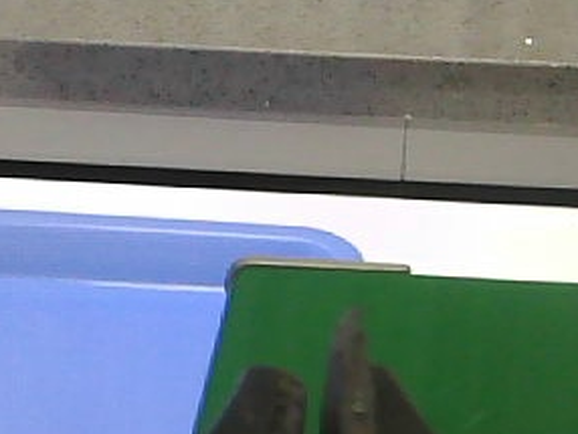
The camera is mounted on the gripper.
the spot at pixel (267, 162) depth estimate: 62.6 cm
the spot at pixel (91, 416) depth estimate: 45.3 cm
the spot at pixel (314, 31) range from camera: 60.7 cm
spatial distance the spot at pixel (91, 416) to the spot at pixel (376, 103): 25.5 cm
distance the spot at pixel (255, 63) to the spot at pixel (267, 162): 7.0 cm
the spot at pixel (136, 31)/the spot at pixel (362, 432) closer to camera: the spot at pixel (362, 432)
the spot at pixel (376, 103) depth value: 59.3 cm
